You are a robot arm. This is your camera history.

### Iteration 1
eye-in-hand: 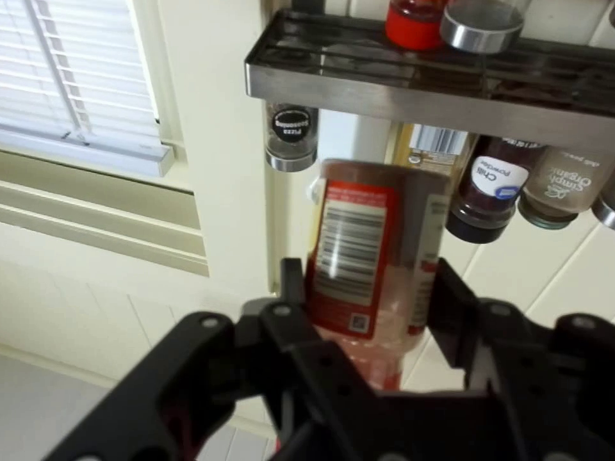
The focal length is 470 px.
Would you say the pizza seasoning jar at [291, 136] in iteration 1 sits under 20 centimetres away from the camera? nope
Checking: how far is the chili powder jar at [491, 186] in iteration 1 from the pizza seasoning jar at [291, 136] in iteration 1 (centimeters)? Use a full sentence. Taking depth into account, the chili powder jar at [491, 186] in iteration 1 and the pizza seasoning jar at [291, 136] in iteration 1 are 14.7 centimetres apart.

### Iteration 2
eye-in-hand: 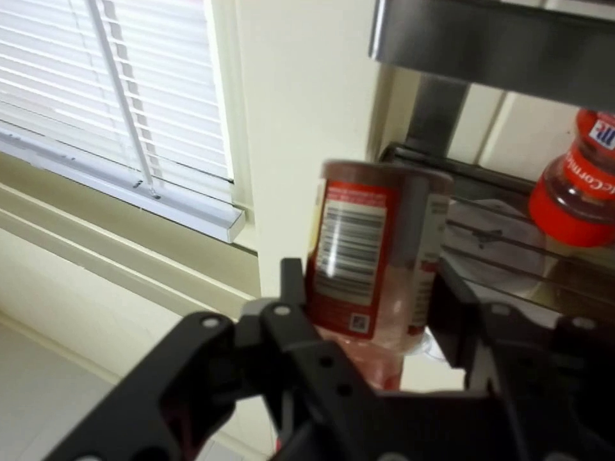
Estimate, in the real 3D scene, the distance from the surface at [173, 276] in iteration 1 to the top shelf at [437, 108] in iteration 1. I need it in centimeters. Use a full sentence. distance from the surface at [173, 276] in iteration 1 to the top shelf at [437, 108] in iteration 1 is roughly 48.6 centimetres
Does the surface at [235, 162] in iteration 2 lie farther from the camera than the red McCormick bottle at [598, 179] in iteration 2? yep
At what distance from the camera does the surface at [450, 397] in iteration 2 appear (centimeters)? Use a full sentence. Measured from the camera, the surface at [450, 397] in iteration 2 is 9.7 centimetres away.
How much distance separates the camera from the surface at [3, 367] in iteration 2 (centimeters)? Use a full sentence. The surface at [3, 367] in iteration 2 has a depth from the camera of 122.4 centimetres.
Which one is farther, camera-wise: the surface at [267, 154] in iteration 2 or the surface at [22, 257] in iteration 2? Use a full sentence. Of the surface at [267, 154] in iteration 2 and the surface at [22, 257] in iteration 2, the one with the larger depth is the surface at [22, 257] in iteration 2.
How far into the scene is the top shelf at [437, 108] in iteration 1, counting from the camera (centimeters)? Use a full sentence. Looking through the camera, the top shelf at [437, 108] in iteration 1 is about 29.5 centimetres away.
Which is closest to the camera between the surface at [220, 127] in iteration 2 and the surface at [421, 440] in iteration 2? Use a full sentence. When the surface at [220, 127] in iteration 2 and the surface at [421, 440] in iteration 2 are compared by distance to the camera, the closer is the surface at [421, 440] in iteration 2.
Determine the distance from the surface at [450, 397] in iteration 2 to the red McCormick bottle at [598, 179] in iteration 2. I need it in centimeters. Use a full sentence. A straight line from the surface at [450, 397] in iteration 2 to the red McCormick bottle at [598, 179] in iteration 2 would be 16.6 centimetres long.
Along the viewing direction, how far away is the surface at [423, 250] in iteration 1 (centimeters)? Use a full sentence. The surface at [423, 250] in iteration 1 appears at a camera distance of 14.6 centimetres.
